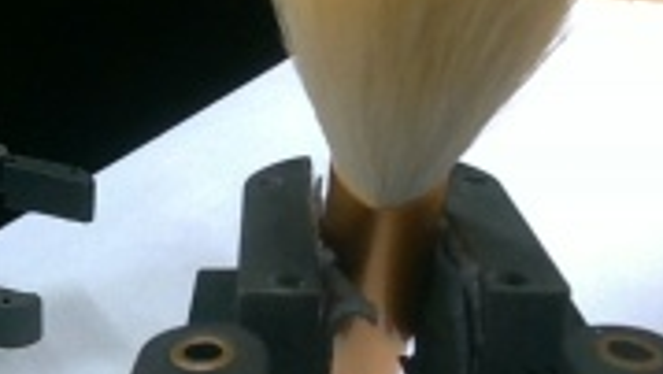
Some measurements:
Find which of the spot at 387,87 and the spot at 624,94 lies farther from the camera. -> The spot at 624,94, I'd say.
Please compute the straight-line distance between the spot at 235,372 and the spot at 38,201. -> Around 29.6 cm, point to point.
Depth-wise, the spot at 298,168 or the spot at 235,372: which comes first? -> That would be the spot at 235,372.
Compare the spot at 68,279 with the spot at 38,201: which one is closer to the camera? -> It's the spot at 38,201.
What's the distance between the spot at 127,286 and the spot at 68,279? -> Just about 4.5 cm.
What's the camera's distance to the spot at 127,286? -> The spot at 127,286 sits about 41.1 cm away.
